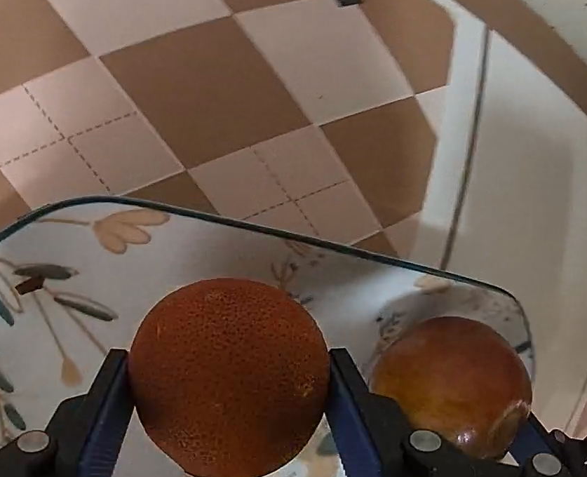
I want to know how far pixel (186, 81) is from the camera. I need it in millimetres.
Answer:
I'd estimate 136 millimetres.
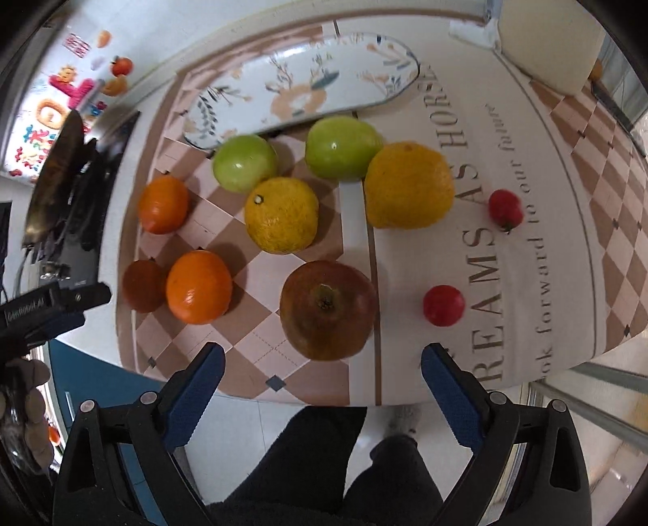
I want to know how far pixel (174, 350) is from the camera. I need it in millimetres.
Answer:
I'd estimate 213 millimetres.
